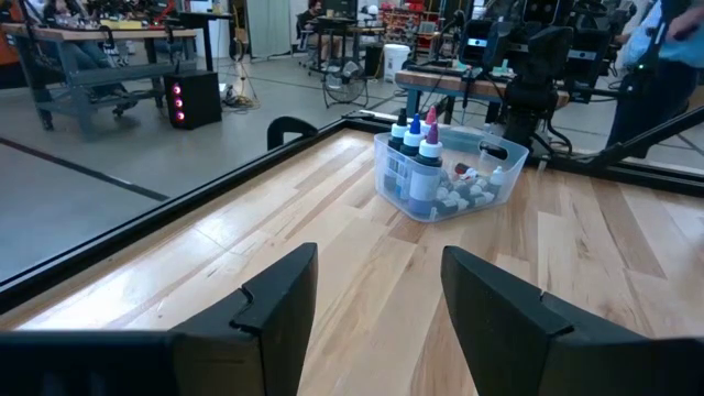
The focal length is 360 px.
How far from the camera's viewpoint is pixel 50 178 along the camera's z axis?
213.7cm

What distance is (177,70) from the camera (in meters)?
3.164

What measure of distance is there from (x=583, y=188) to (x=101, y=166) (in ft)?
8.908

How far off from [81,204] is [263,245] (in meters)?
2.024

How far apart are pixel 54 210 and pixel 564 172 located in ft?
7.435

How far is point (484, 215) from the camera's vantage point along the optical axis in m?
0.503

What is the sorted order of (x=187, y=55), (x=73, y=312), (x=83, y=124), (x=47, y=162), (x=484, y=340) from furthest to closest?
(x=187, y=55) > (x=83, y=124) > (x=47, y=162) > (x=73, y=312) > (x=484, y=340)

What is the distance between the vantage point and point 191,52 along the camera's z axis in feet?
10.622

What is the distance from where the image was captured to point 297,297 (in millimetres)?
81

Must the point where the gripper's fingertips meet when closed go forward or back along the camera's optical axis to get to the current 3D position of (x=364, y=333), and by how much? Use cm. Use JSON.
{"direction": "forward", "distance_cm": 19.0}

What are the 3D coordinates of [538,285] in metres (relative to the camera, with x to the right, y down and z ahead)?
(0.193, 0.089, 0.372)

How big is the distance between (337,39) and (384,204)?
493.0 cm

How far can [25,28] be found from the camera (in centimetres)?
243.1

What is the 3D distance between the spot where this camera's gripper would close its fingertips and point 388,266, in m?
0.280

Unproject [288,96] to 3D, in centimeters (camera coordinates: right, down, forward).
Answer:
(-78.7, -125.7, 427.4)

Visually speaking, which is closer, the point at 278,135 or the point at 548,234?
the point at 548,234

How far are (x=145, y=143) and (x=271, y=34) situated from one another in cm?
295.1

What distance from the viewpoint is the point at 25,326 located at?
0.923ft

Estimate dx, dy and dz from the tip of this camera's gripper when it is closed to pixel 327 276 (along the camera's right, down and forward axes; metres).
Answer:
(-0.038, 0.058, 0.252)

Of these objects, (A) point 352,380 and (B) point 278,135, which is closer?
(A) point 352,380

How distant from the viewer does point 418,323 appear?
314mm

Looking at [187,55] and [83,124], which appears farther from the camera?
[187,55]

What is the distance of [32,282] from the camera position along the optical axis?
31.2 centimetres

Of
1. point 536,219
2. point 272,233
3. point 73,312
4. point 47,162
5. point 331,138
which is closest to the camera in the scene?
point 73,312

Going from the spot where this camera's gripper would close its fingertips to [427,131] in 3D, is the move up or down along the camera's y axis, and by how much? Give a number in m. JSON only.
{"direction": "up", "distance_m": 0.111}

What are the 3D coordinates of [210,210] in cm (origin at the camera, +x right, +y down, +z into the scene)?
(-18.7, 1.3, 46.3)

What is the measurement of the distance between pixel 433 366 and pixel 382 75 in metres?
5.195
